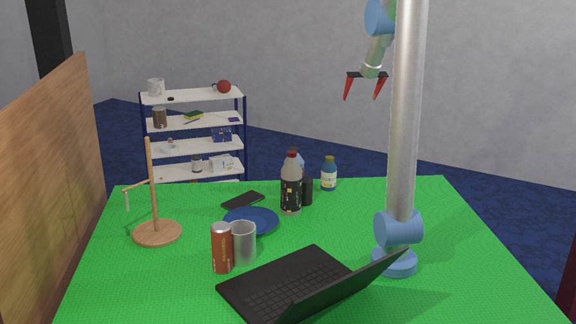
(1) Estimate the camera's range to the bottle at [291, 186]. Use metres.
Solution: 1.52 m
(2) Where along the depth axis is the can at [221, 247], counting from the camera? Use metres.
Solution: 1.26 m
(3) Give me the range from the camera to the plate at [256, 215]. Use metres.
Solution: 1.56 m
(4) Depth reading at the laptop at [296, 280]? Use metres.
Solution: 1.26 m
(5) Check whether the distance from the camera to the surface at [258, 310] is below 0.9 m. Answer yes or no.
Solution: No
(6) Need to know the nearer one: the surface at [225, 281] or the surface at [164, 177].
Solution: The surface at [225, 281]
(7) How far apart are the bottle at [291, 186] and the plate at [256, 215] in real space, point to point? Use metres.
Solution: 0.15 m
